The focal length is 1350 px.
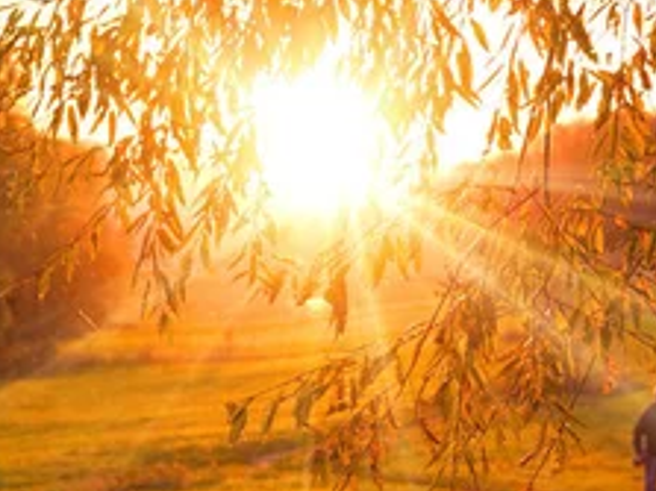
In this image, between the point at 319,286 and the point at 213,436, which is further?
the point at 213,436

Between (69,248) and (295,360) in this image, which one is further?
(295,360)

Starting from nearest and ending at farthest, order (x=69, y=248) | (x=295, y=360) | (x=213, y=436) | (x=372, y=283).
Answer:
(x=372, y=283) < (x=69, y=248) < (x=213, y=436) < (x=295, y=360)

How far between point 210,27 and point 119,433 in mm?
30601

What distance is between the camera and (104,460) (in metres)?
29.4

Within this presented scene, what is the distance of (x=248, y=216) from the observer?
5139 millimetres

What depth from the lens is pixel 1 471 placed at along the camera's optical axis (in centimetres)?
2806

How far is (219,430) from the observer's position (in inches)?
1342

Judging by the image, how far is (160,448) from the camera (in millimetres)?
30802

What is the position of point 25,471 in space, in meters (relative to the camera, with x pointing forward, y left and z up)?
(28.01, 6.21, -4.67)

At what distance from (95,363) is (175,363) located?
3.40 metres

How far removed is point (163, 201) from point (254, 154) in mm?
399

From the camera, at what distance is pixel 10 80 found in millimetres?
5275

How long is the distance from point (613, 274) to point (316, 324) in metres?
60.5

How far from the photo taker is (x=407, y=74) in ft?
14.5

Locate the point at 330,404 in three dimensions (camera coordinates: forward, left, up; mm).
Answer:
(4825, -11, -570)

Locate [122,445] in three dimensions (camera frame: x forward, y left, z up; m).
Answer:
(31.99, 4.84, -4.73)

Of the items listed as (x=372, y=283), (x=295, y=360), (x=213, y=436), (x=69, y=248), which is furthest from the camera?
(x=295, y=360)

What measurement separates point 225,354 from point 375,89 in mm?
51709

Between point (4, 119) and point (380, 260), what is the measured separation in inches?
73.4

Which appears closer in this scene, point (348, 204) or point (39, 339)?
point (348, 204)

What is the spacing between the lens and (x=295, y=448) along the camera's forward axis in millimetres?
30958

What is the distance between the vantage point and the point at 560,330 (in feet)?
15.1
